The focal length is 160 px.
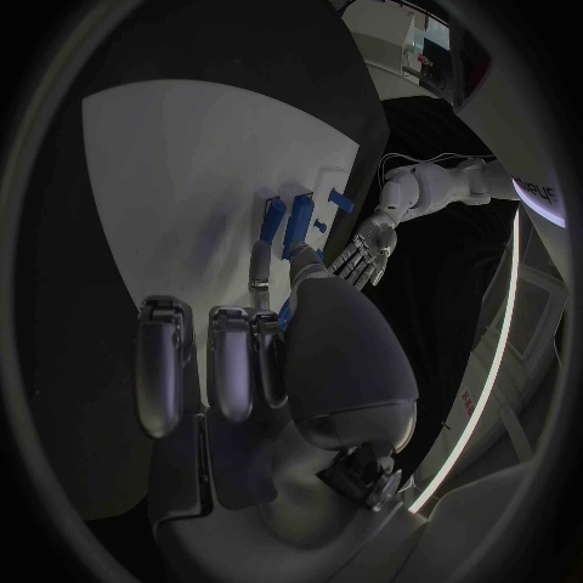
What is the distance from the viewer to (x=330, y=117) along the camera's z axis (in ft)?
0.497

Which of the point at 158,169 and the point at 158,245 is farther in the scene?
the point at 158,245

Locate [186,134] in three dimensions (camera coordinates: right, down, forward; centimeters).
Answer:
(-5.4, -6.8, 6.3)

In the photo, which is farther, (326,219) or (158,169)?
(326,219)

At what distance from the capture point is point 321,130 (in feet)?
0.498

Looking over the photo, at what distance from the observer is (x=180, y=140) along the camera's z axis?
0.062 m

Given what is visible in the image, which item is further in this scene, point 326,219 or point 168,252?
point 326,219

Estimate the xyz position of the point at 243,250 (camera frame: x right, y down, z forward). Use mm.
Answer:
(-43, -32, 157)

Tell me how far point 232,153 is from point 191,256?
6.6cm

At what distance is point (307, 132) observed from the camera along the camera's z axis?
0.139 m

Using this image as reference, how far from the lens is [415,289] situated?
751mm

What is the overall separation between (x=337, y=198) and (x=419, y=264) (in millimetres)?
809

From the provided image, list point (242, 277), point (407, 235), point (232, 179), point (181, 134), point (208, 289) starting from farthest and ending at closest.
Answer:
point (407, 235) → point (242, 277) → point (208, 289) → point (232, 179) → point (181, 134)

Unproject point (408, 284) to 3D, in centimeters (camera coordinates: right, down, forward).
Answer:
(68.1, -2.8, 77.1)

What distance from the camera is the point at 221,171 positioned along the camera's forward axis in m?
0.094

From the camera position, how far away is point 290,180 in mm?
159

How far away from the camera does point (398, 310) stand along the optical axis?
0.807 metres

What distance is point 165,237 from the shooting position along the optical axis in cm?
8.3

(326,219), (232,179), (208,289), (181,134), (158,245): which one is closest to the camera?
(181,134)

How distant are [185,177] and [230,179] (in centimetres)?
3.4

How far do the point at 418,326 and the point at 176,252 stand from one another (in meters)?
1.072

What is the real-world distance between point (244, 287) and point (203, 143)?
13.5cm

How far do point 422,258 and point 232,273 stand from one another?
982 millimetres
